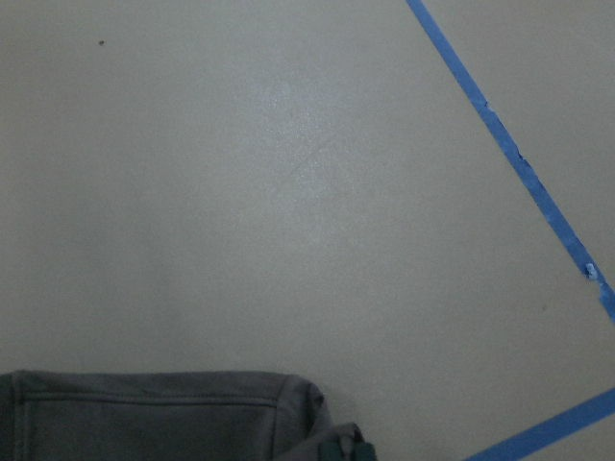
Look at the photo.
**Question:** The spot at [2, 147] or the spot at [476, 344], farther from camera?
**Answer:** the spot at [2, 147]

**Question:** Camera distance of the spot at [35, 149] (millimeters)?
**Answer:** approx. 278 millimeters

**Question:** Camera-to-spot at [28, 42] range (millimeters)?
**Answer:** approx. 310 millimeters

**Question:** Camera distance of the spot at [539, 234] (millimeters)?
**Answer:** approx. 252 millimeters

**Question:** Distance of the spot at [539, 112] from camera < 500 millimeters? Answer yes or no.
**Answer:** yes

**Question:** Looking at this photo, what's the depth of the spot at [298, 289] (millimeters)?
**Answer:** approx. 242 millimeters

